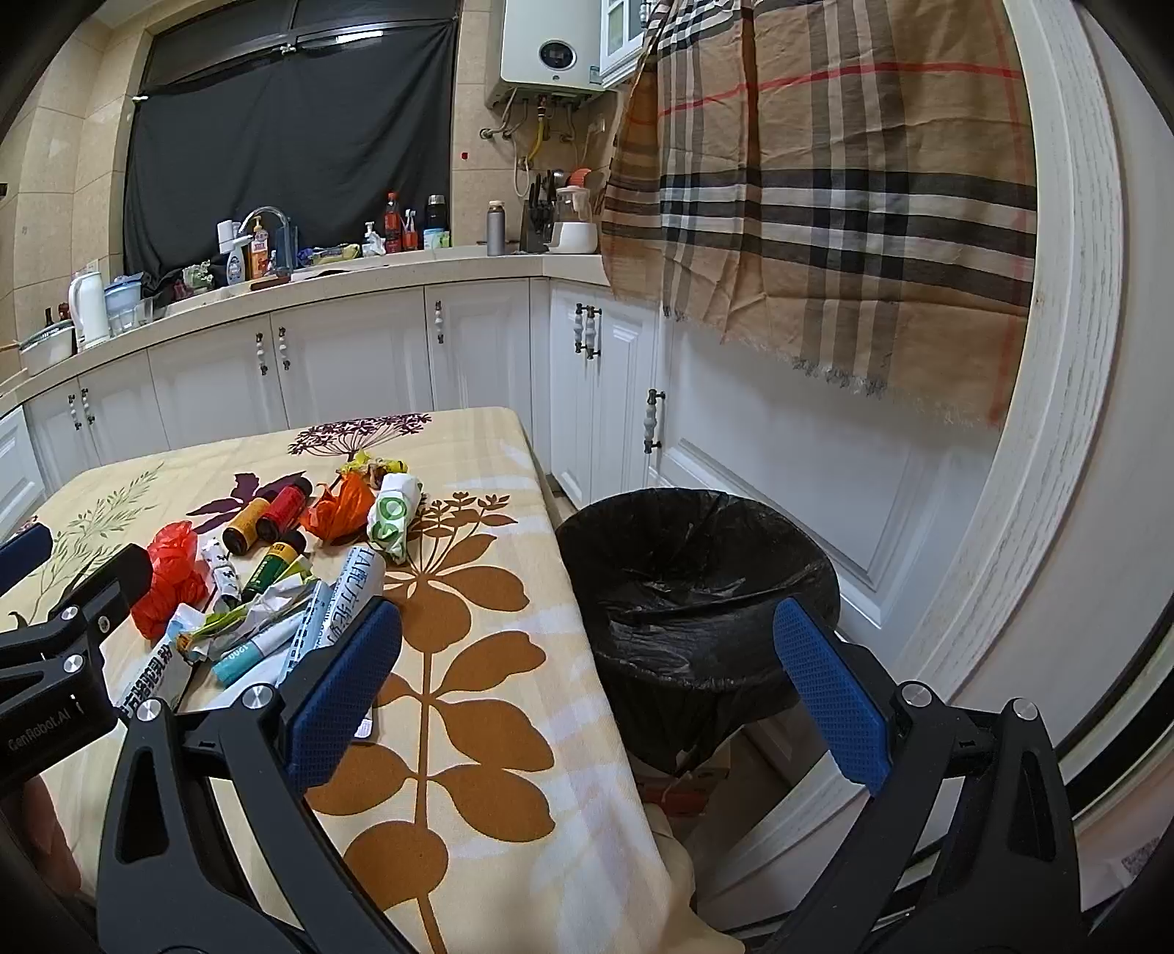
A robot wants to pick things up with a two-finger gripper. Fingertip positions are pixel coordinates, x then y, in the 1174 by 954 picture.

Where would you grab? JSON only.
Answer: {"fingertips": [[363, 541], [427, 530]]}

